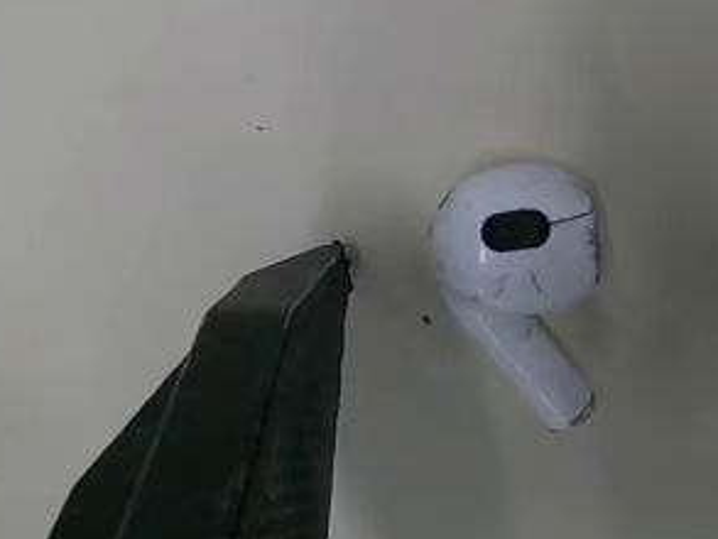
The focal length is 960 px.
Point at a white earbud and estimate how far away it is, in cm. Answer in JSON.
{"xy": [515, 238], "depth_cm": 9.6}
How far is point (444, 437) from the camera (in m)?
0.108
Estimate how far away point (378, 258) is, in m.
0.101
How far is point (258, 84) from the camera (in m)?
0.096
